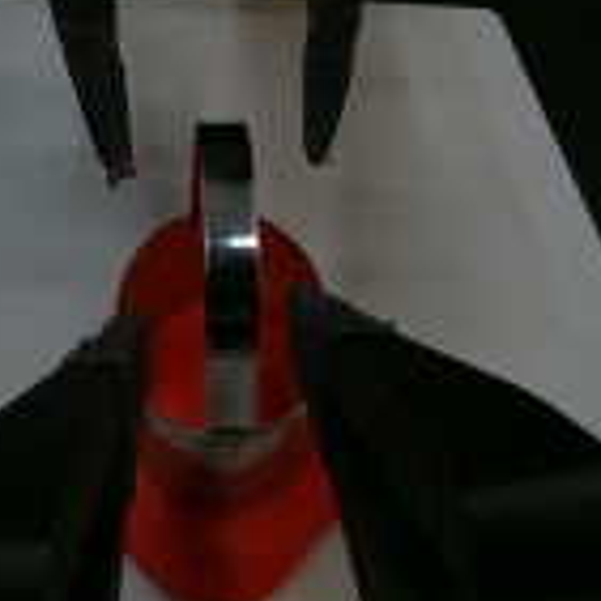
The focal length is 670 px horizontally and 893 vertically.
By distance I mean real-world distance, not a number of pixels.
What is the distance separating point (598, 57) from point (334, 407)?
27.2 centimetres

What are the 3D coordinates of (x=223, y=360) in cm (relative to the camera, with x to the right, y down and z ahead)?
(-1.6, 0.9, 13.9)

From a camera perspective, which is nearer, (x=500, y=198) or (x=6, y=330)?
(x=6, y=330)

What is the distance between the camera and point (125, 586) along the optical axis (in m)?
0.174

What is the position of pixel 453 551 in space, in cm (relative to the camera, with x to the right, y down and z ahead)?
(1.8, 2.2, 8.3)

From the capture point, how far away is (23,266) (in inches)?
8.35

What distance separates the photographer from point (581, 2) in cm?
36.0

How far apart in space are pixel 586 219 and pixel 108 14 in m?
0.199

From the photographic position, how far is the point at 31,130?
0.241 metres

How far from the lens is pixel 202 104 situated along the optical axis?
0.266 meters

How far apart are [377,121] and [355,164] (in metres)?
0.024

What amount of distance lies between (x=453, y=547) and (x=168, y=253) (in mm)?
104

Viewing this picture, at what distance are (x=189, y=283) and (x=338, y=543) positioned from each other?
0.234ft

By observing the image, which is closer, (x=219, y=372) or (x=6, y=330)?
(x=219, y=372)

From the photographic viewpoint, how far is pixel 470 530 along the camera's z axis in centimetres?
7.8

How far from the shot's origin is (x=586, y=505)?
0.080 metres

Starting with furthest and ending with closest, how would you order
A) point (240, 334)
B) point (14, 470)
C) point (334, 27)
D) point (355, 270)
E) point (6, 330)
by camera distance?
point (355, 270) → point (6, 330) → point (334, 27) → point (240, 334) → point (14, 470)

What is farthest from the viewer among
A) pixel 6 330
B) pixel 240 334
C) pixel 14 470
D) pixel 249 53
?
pixel 249 53

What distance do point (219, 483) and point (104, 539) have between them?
0.060 m

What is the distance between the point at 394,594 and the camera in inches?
4.44

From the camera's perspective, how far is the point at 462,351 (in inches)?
9.19

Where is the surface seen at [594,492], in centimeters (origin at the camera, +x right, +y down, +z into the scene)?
(3.2, 1.6, 8.1)

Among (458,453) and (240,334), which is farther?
(240,334)
